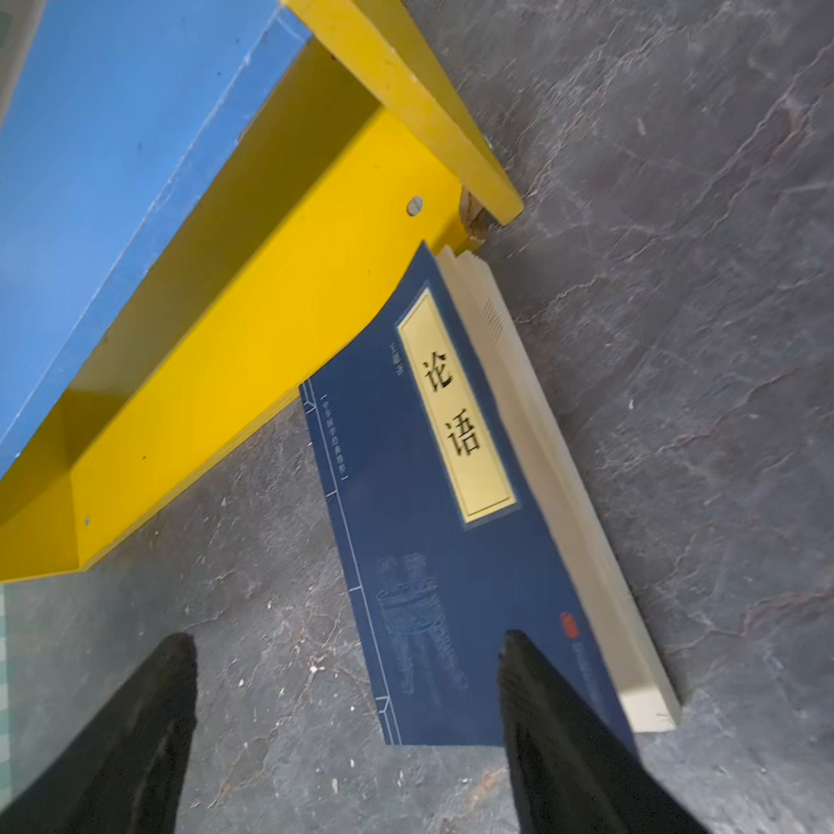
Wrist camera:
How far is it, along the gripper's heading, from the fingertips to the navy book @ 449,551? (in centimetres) 9.4 centimetres
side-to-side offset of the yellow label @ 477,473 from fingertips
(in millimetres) right by 55 millimetres
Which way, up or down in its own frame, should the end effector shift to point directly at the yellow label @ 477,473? down
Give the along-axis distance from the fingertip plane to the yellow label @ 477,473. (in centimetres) 9.6 centimetres
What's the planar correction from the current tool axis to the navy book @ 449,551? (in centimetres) right by 4.7 centimetres / down by 6.1 centimetres
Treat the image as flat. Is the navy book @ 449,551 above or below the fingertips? above
